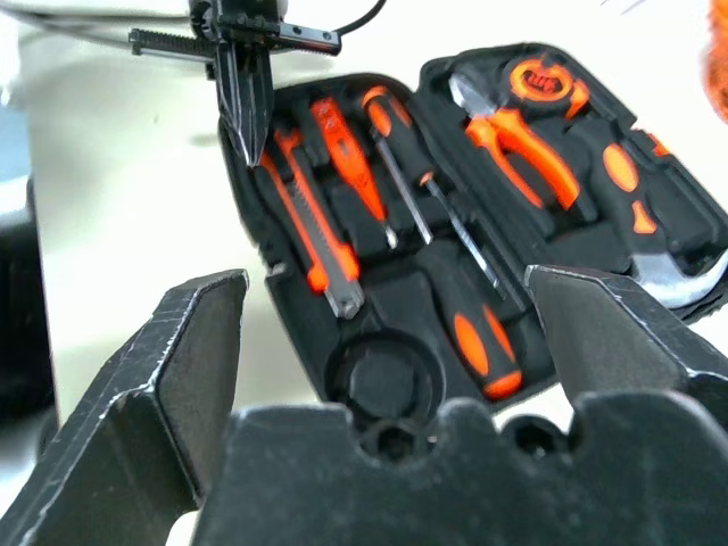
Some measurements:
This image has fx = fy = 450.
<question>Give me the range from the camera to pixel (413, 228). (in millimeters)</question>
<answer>265 mm, roughly.</answer>
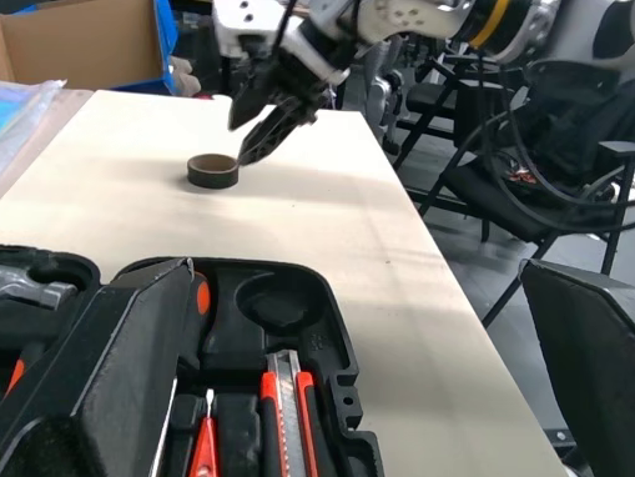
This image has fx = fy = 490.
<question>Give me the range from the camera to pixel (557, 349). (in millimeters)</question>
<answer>88 mm, roughly.</answer>
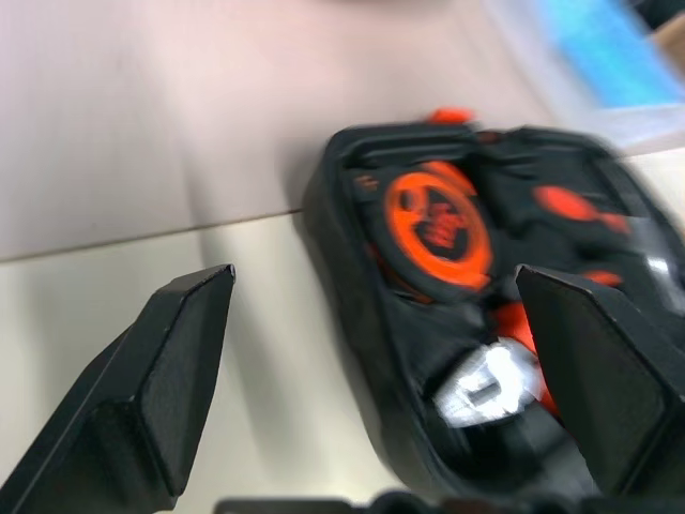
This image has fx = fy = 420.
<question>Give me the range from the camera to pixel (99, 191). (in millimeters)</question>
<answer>138 mm, roughly.</answer>
